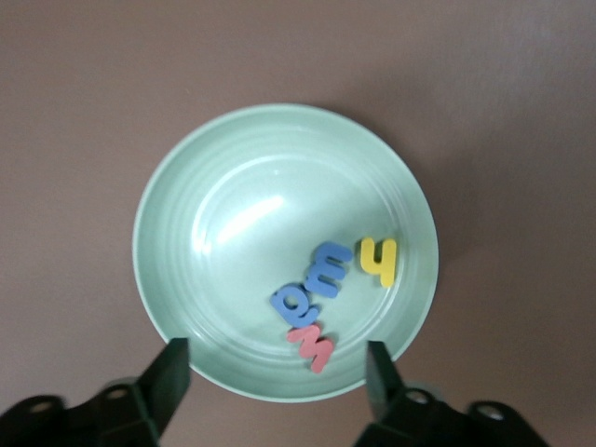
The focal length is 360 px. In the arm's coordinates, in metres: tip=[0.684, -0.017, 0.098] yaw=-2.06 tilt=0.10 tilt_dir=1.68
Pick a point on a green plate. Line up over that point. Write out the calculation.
Green plate: pixel (274, 181)
Going straight down, the gripper lands at: (297, 297)
Offset right in the picture ~ -0.015 m
Offset up in the picture ~ 0.081 m
Picture right, in the arm's axes = (cos(yaw), sin(yaw)) = (cos(-2.06), sin(-2.06)) = (-0.470, -0.883)
Picture up, in the arm's axes = (-sin(yaw), cos(yaw)) = (0.883, -0.470)
Move = offset right * picture right + offset up * picture up = -0.015 * (-0.470, -0.883) + 0.081 * (0.883, -0.470) = (0.079, -0.025) m
New position = tip + move = (0.684, -0.017) + (0.079, -0.025) = (0.763, -0.042) m
Distance to move = sqrt(0.079**2 + (-0.025)**2) = 0.083 m
Lined up to begin with (within 0.02 m)? 0.083 >= 0.02, so no
